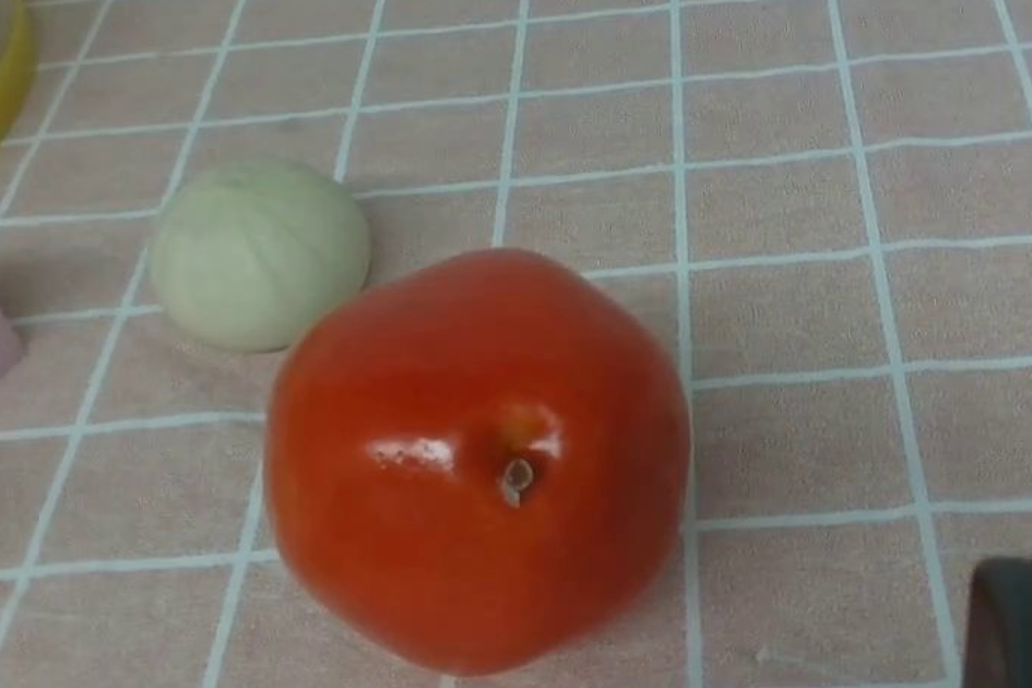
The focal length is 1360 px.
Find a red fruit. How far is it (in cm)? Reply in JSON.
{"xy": [481, 457], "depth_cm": 22.7}
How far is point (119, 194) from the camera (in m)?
0.397
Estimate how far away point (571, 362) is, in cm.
23.5
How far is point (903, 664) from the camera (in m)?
0.261
